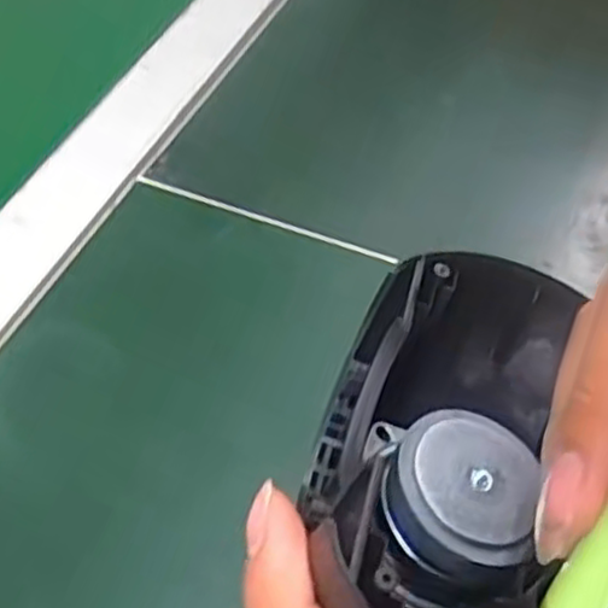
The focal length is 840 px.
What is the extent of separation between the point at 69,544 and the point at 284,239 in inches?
5.46

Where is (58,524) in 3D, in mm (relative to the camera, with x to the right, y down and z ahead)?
(-79, 71, 290)

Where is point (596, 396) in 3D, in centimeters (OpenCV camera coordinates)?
(5.9, 1.9, 16.5)

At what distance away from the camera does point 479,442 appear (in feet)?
0.730

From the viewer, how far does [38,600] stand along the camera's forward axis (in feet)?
0.906

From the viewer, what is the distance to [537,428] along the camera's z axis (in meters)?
0.265

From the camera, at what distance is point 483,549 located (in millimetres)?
202

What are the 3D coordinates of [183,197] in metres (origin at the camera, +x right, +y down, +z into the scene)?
(-0.051, -0.047, 0.368)

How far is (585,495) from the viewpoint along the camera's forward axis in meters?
0.160

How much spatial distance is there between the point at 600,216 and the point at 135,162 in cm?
20.6

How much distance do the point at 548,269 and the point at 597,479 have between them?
18.5 cm

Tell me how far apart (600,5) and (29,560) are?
0.403 meters

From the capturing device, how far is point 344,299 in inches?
12.92

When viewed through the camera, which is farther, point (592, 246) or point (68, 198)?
point (68, 198)

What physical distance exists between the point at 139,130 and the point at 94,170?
1.19 inches

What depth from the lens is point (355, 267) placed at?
0.337 meters

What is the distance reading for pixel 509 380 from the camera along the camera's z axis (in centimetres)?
26.7

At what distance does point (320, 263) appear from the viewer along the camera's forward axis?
13.39 inches
